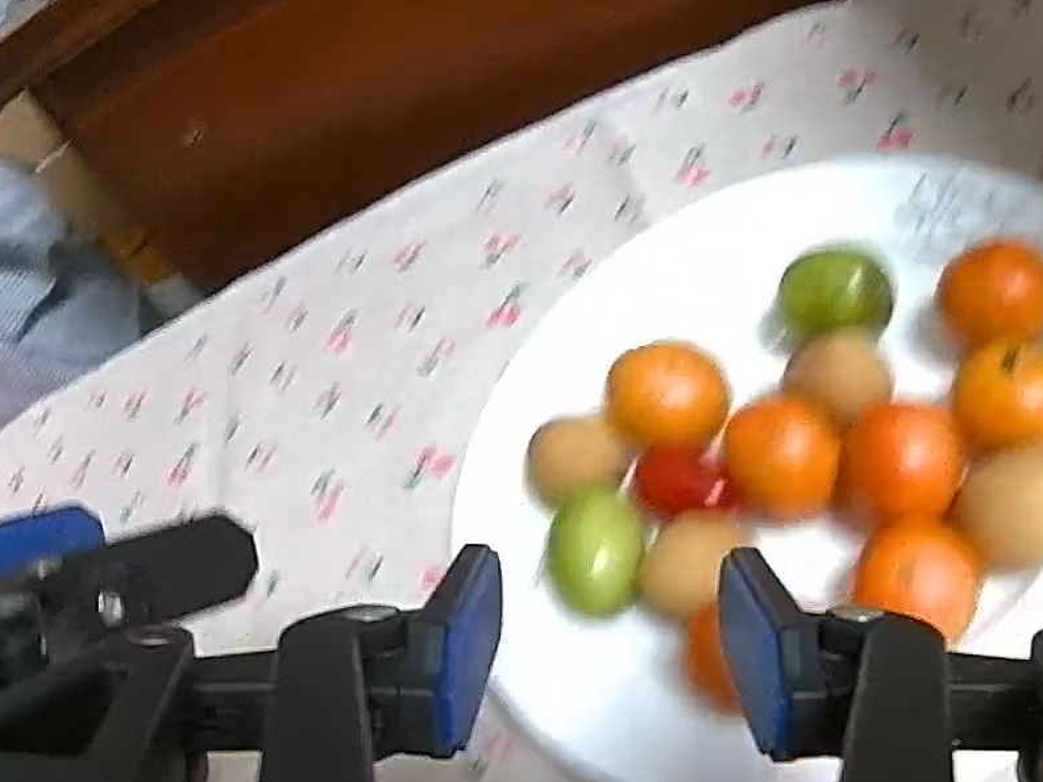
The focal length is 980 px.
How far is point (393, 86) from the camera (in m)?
0.43
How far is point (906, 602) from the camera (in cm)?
19.5
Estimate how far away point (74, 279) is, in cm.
66.3
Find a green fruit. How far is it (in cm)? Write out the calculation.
Position in the image: (597, 532)
Opposite edges: (583, 614), (606, 490)
Size in the image = sqrt((606 - 583)^2 + (614 - 490)^2) = 126 px
Actual size: about 3.2 cm
Depth = focal length * actual size / size in the image = 980 * 3.2 / 126 = 24.9 cm
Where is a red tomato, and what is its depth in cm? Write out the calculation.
Position in the image: (677, 478)
Opposite edges: (633, 487), (726, 472)
Size in the image = sqrt((726 - 633)^2 + (487 - 472)^2) = 94 px
Actual size: about 2.5 cm
Depth = focal length * actual size / size in the image = 980 * 2.5 / 94 = 26.1 cm
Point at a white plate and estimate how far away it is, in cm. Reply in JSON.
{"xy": [597, 693], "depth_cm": 22.8}
